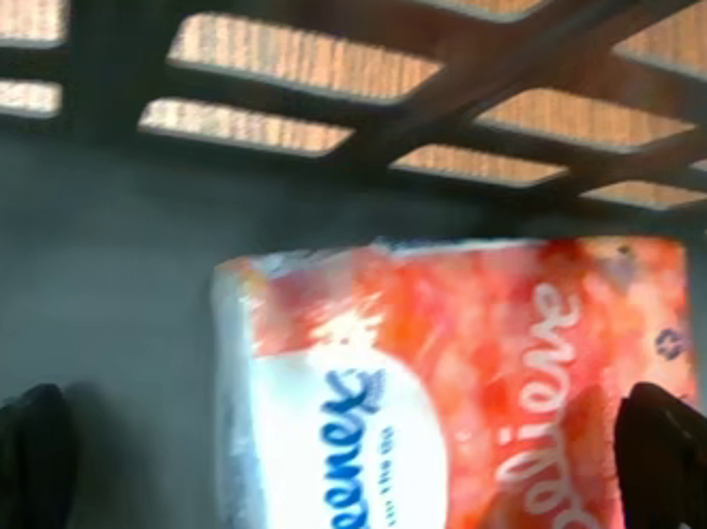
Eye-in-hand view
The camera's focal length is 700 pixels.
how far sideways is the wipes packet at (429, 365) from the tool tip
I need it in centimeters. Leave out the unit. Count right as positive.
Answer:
1.1
